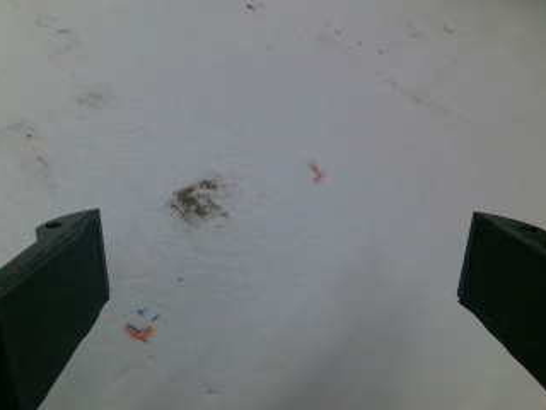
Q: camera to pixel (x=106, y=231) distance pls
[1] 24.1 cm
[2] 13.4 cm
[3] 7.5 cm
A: 2
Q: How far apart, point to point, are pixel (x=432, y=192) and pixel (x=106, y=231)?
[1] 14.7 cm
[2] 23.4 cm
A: 1
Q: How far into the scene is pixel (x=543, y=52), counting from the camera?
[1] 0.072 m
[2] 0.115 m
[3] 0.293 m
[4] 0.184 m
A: 3
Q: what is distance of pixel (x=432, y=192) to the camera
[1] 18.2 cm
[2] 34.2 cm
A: 1
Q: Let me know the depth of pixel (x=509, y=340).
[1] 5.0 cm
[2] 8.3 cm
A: 2
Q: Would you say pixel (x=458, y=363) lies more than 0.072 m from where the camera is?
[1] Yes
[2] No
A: 1
